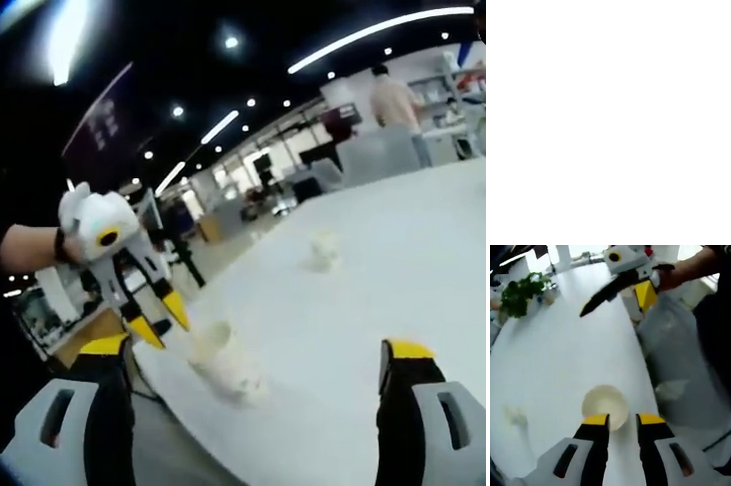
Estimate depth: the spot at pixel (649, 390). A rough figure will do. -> Looks like 0.26 metres.
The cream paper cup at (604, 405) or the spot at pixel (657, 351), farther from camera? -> It's the spot at pixel (657, 351).
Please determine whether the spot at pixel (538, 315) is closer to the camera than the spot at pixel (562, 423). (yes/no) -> No
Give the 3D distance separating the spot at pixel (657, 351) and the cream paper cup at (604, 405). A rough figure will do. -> About 0.22 metres apart.
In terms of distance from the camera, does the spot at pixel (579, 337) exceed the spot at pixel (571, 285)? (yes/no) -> No
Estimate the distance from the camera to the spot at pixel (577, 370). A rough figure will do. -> Close to 0.30 metres.
